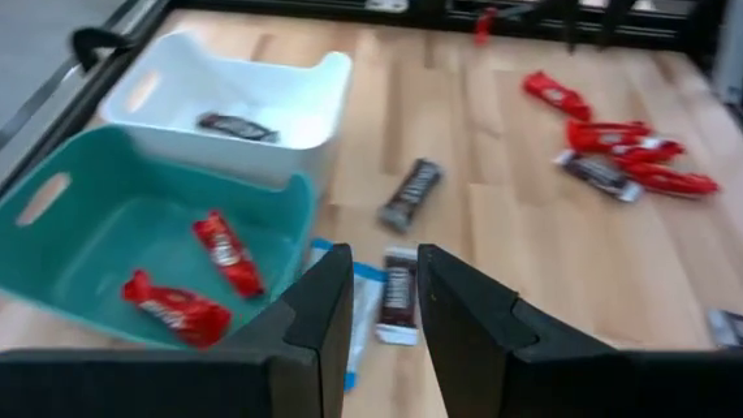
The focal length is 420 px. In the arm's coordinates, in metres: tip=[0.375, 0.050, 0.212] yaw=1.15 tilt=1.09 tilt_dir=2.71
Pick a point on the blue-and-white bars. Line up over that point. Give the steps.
Blue-and-white bars: pixel (370, 300)
Going straight down, the gripper lands: below the image
Error right in the image ~ 0.012 m
Error up in the image ~ 0.094 m
Image right, in the arm's axes = (cos(yaw), sin(yaw)) = (cos(1.15), sin(1.15)) = (0.408, 0.913)
Image up, in the arm's axes = (-sin(yaw), cos(yaw)) = (-0.913, 0.408)
Move = error right * image right + error up * image up = 0.012 * (0.408, 0.913) + 0.094 * (-0.913, 0.408) = (-0.081, 0.049) m
Goal = tip + move = (0.375, 0.050) + (-0.081, 0.049) = (0.294, 0.099) m
Distance to move = sqrt((-0.081)**2 + 0.049**2) = 0.095 m
Already lined up (within 0.02 m)? 0.095 >= 0.02, so no
